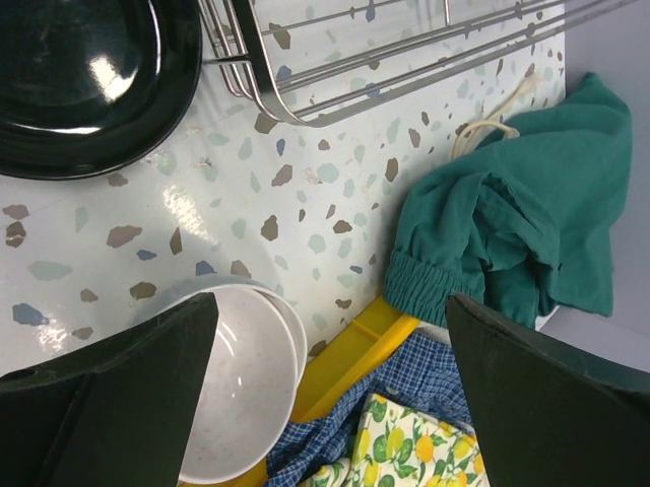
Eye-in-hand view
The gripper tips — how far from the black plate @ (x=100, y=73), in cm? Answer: 17.7
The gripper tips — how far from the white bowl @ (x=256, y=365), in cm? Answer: 16.0
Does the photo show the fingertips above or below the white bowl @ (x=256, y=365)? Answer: above
